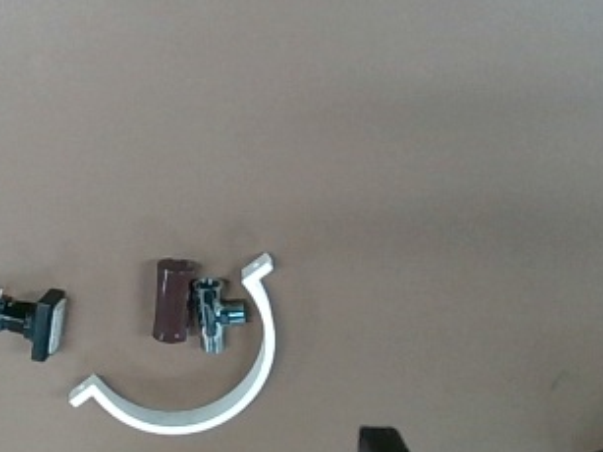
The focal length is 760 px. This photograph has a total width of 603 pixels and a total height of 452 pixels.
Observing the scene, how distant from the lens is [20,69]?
0.544 metres

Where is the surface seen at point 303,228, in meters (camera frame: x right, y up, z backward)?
(0.000, -0.002, -0.611)

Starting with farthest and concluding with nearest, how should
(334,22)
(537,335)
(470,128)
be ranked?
(537,335), (470,128), (334,22)

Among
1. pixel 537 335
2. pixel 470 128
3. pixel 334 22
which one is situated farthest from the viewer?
pixel 537 335

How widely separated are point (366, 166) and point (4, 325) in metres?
0.310

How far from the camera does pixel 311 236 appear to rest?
614 millimetres

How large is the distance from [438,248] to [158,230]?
0.224 meters

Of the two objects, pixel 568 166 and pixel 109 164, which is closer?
pixel 109 164

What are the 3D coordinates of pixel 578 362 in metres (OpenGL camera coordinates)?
(0.226, -0.112, -0.680)

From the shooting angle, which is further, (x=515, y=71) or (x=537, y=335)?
(x=537, y=335)

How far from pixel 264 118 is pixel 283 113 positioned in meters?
0.016

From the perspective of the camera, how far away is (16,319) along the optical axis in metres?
0.578

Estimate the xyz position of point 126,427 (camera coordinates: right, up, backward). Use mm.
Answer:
(-148, -170, -637)

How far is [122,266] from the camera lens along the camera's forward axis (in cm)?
59.8

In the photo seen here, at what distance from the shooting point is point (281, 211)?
605 mm

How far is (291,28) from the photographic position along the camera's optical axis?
0.567 metres

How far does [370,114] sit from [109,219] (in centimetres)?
21.8

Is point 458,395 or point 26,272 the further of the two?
point 458,395

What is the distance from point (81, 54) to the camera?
547 mm

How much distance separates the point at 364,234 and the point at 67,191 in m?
0.236

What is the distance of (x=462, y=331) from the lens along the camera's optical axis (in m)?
0.656

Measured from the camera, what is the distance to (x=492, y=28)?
59.0 centimetres

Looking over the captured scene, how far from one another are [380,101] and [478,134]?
82 millimetres
